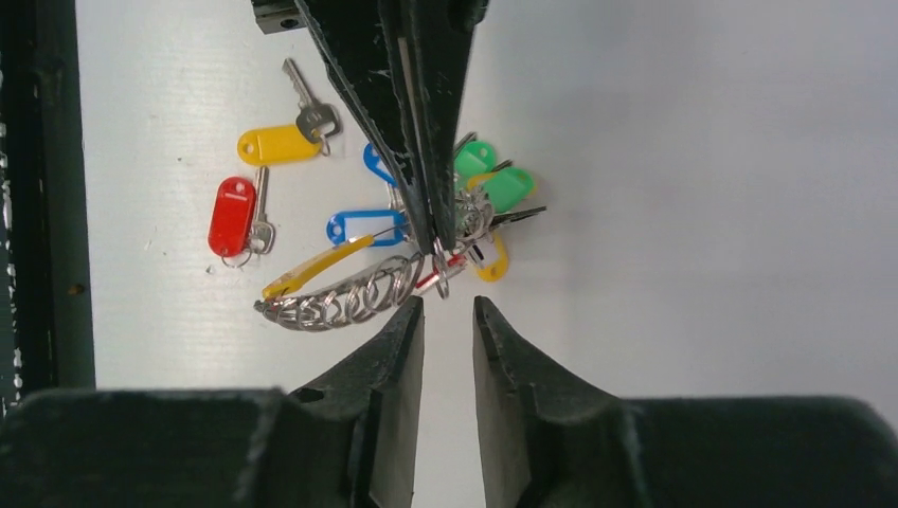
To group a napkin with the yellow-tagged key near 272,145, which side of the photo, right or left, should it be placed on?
Left.
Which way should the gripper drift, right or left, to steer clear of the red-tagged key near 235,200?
Right.
